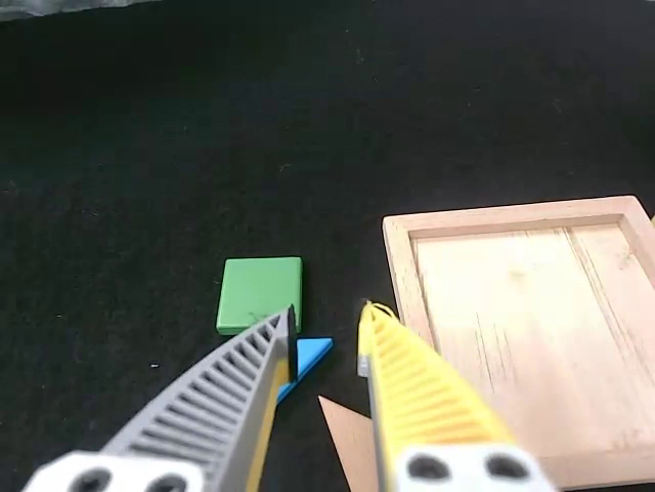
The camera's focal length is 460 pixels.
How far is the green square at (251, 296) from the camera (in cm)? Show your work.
True size ≈ 3.4 cm
Endpoints: (220, 296), (300, 296)
Apparent size = 300 − 220 = 80 px
Distance = focal length × true size / apparent size = 460 × 3.4 / 80 = 19.6 cm
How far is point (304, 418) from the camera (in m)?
0.178
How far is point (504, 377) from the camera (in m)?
0.180
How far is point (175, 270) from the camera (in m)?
0.219
